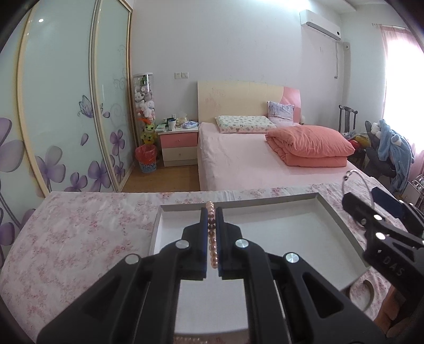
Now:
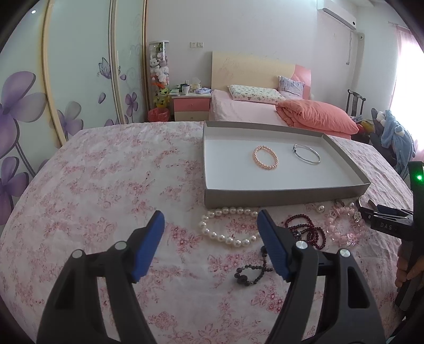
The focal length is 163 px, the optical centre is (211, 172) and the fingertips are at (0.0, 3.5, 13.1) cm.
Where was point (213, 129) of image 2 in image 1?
[172, 213]
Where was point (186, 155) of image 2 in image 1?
[139, 252]
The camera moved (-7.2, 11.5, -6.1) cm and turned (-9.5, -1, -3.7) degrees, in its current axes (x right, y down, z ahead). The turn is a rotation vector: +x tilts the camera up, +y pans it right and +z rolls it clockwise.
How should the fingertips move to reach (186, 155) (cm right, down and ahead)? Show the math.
Same point in image 1: (139, 252)
Lens distortion: too large to triangulate
Depth ≈ 29.5 cm
Right of the camera = (x - centre x) × depth / focal length = (186 - 211) × 29.5 / 163 = -4.5 cm
Down from the camera = (y - centre y) × depth / focal length = (155 - 172) × 29.5 / 163 = -3.1 cm
Offset = (right, down, depth) - fingertips = (-4.5, -3.1, 29.5) - (0.0, 3.5, 13.1) = (-4.5, -6.6, 16.4) cm
Would the fingertips close on that exact spot? no
